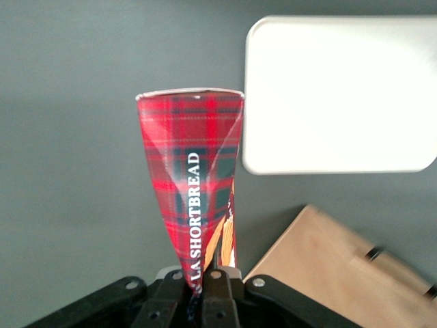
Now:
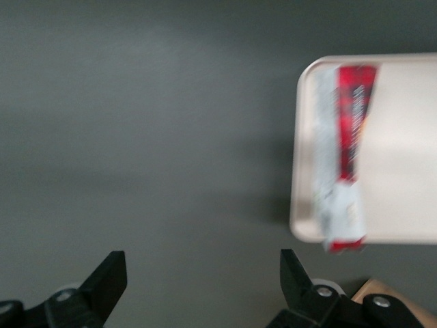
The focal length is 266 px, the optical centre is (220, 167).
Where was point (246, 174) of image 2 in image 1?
hidden
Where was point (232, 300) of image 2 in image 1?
hidden
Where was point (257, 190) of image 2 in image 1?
hidden
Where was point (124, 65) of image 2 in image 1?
[96, 19]
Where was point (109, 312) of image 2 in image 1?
on the gripper
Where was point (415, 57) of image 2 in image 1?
[337, 18]
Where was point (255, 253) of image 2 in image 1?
hidden
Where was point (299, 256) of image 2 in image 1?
[252, 187]
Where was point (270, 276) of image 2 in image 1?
hidden
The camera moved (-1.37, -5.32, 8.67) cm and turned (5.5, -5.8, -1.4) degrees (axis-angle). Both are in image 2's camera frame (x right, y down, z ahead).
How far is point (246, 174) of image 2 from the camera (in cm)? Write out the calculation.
Match in image 1: hidden, so can't triangulate
Estimated depth ≈ 40.0 cm
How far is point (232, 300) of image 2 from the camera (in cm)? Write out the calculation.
Match in image 1: hidden, so can't triangulate
Estimated depth ≈ 46.3 cm
